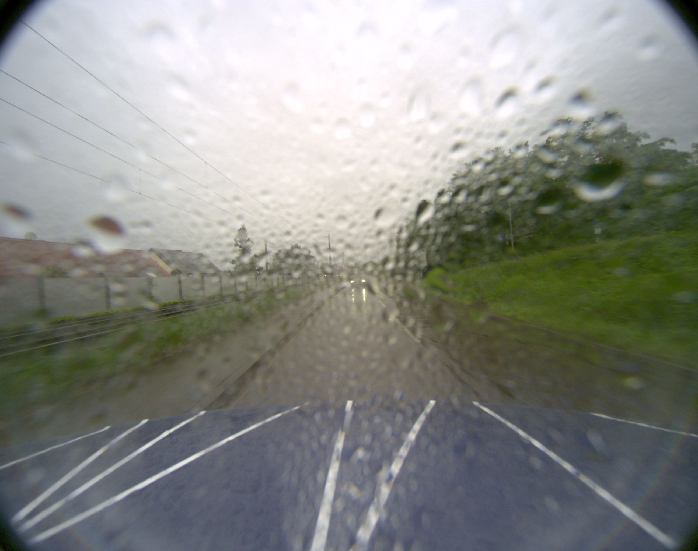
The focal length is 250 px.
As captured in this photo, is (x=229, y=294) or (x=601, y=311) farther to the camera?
(x=229, y=294)

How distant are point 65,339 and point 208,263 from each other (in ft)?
140

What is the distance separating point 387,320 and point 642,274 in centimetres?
712

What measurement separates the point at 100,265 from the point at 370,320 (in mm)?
32667

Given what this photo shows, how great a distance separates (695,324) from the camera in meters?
4.03

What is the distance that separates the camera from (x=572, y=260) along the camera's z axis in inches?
360

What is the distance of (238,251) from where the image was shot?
47164 millimetres

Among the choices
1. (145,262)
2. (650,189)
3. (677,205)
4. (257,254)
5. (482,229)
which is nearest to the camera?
(677,205)

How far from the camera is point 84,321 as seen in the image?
431 inches

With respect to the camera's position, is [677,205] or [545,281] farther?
[677,205]

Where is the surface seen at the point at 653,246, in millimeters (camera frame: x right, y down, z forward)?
(8547, -894, 6902)

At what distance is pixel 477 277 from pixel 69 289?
58.8ft

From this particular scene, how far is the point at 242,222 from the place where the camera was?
4771 centimetres

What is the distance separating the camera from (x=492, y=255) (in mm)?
27989

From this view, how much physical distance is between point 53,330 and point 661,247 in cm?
2001

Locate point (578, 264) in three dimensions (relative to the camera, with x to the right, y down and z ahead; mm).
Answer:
(8266, -497, 8885)

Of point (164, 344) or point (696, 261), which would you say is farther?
point (696, 261)

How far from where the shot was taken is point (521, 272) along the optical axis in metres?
10.0

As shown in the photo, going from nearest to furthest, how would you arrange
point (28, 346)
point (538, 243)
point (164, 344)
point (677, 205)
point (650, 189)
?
point (164, 344), point (28, 346), point (677, 205), point (650, 189), point (538, 243)

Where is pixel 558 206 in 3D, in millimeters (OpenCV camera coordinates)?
(15688, -5411, 18455)

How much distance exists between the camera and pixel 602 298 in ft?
19.3

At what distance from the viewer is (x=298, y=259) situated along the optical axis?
50611 mm

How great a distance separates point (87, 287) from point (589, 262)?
819 inches
